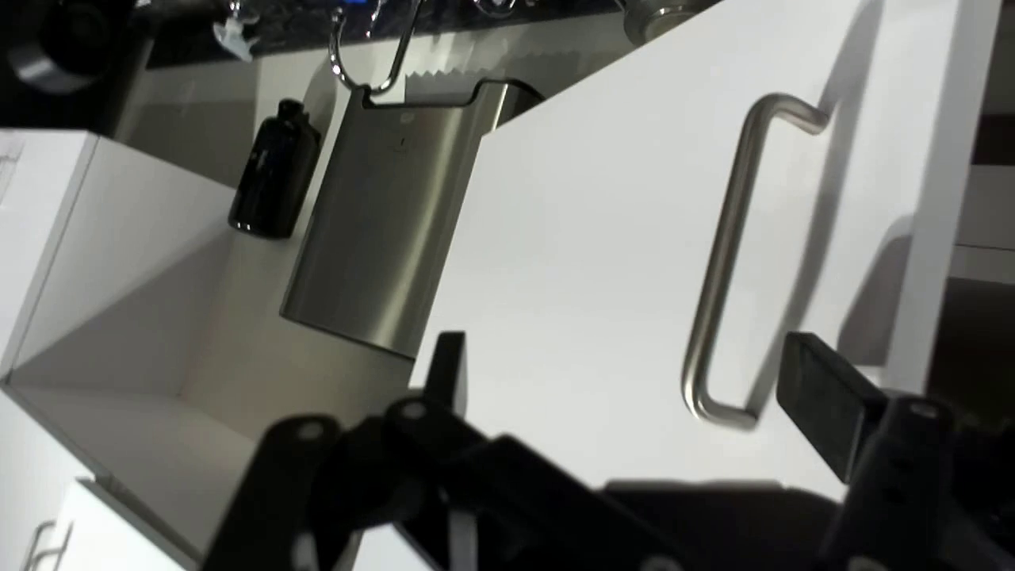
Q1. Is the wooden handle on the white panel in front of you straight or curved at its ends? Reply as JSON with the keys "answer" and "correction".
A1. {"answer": "curved at its ends", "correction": "The handle is metal, not wooden."}

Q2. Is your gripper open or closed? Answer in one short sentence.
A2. My gripper is open.

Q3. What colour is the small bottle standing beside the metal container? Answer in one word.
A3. Black

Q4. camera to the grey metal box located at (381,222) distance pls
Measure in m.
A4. 0.814 metres

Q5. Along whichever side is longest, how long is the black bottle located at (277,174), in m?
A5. 0.305 metres

